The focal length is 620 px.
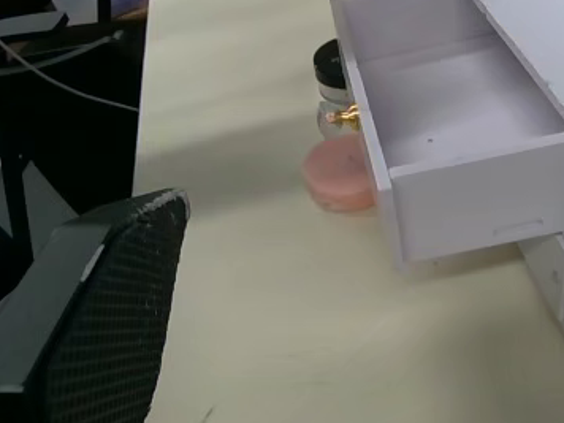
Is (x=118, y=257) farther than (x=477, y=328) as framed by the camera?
No

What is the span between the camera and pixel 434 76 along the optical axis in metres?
0.31

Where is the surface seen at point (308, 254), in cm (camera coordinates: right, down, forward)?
(1.5, 2.3, 35.0)

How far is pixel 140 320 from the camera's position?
83 mm

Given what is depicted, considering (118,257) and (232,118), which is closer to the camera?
(118,257)

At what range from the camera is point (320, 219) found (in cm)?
36.7

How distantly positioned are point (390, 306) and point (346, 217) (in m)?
0.07

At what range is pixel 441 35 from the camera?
12.58 inches

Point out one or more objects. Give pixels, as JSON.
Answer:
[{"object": "compact", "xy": [331, 68]}]

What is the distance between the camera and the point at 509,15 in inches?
10.16

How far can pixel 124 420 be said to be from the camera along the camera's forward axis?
0.08 m

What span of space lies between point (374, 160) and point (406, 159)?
59mm

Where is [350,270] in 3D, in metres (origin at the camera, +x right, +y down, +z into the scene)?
(0.037, 0.031, 0.335)

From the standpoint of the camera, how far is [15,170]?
1135 millimetres

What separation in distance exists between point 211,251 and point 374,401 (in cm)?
13.5

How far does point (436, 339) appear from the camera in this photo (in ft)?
0.97

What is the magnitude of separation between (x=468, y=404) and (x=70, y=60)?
792 millimetres

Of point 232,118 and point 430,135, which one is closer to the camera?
point 430,135
